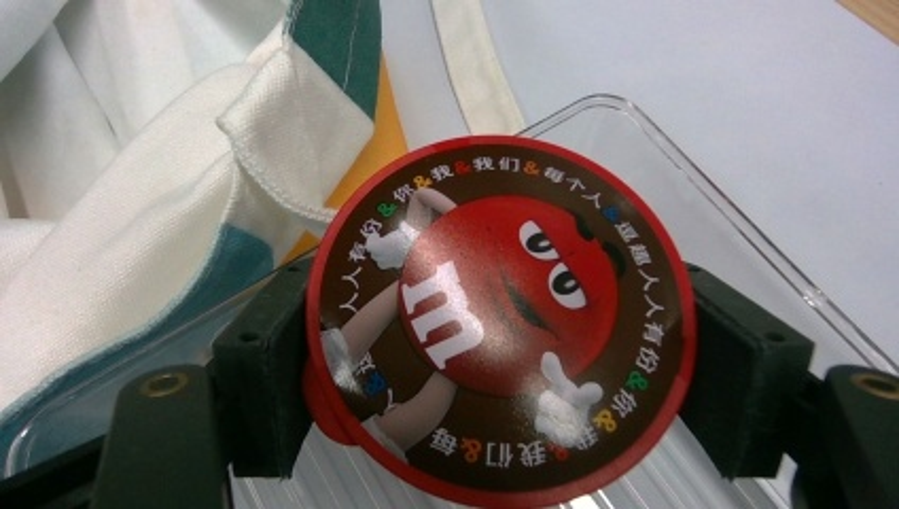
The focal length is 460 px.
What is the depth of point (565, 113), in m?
0.211
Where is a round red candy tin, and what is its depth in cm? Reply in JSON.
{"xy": [501, 321], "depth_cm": 7.8}
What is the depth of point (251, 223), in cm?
10.2
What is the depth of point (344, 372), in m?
0.076
